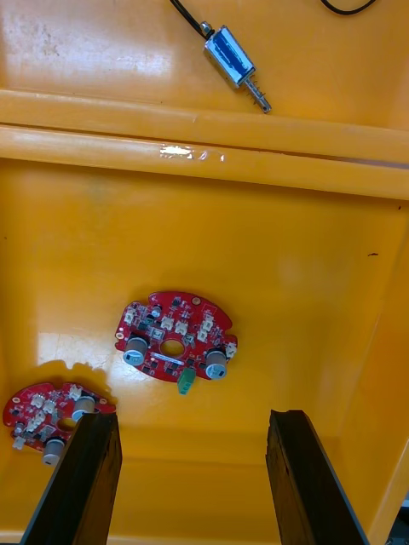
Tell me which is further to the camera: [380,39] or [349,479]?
[349,479]

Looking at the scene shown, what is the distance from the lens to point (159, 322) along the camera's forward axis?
25.0cm

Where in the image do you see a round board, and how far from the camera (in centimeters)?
(175, 334), 25.4 centimeters

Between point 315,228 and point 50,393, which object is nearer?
point 315,228

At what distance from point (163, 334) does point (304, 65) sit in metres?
0.205

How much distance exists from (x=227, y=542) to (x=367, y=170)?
0.293 metres

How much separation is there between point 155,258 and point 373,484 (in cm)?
24.6

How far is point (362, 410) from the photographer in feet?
0.911

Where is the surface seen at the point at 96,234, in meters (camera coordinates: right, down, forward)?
(-0.070, -0.021, 0.237)

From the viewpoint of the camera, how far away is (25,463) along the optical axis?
0.986ft

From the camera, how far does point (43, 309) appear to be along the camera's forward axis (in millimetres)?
256

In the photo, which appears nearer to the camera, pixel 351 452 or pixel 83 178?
pixel 83 178

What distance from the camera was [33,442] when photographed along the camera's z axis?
11.40 inches

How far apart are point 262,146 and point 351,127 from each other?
43 millimetres

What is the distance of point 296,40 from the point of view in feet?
0.654

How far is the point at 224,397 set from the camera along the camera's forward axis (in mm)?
289

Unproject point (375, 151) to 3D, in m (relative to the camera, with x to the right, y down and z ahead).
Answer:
(0.087, -0.055, 0.161)

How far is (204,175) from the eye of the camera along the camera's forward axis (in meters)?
0.162
